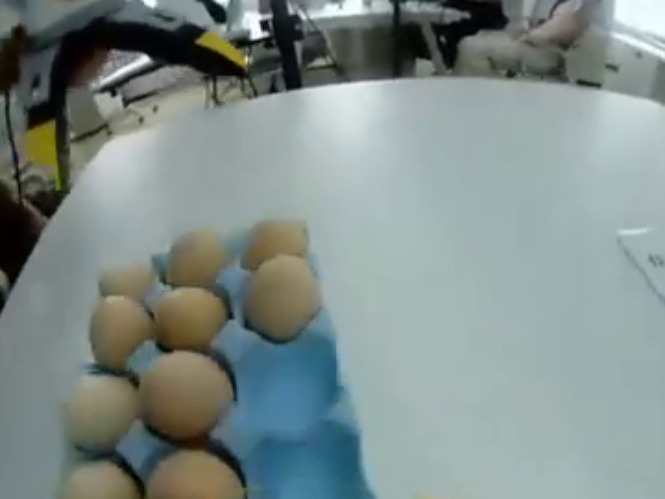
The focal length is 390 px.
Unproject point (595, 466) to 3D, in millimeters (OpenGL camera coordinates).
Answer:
(130, -99, -135)

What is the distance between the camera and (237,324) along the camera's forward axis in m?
0.179

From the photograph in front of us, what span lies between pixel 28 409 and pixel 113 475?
0.140 metres

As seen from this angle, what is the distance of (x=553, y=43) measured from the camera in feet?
5.258

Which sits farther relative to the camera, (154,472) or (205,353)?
(205,353)

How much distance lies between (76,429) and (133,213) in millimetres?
271

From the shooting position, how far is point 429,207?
303mm

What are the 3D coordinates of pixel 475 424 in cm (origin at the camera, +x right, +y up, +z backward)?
(7.0, -8.2, -16.4)

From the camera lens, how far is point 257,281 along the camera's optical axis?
0.624 feet

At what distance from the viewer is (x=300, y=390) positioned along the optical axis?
16.4 centimetres

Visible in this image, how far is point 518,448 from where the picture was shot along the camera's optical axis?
150 mm

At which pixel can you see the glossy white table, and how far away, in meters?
[540, 296], 0.223 meters

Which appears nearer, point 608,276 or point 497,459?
point 497,459

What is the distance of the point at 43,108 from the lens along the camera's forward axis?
18.3cm

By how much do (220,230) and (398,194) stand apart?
148 millimetres

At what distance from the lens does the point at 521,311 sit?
21.5 centimetres

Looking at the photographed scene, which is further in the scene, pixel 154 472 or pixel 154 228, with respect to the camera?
pixel 154 228

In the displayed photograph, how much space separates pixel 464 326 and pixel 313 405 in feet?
0.338

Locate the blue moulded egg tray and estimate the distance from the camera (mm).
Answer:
(318,461), 139 mm
